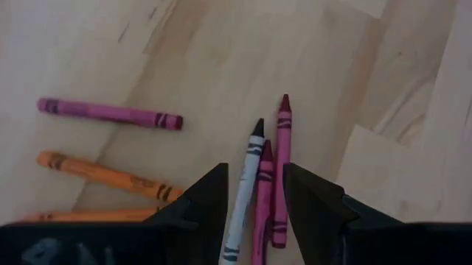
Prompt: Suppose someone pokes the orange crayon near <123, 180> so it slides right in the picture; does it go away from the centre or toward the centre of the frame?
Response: toward the centre

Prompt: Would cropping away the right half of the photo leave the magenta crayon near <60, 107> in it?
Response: yes

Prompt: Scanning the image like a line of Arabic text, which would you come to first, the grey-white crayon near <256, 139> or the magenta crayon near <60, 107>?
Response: the grey-white crayon

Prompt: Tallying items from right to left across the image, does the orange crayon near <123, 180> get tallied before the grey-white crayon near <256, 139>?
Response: no

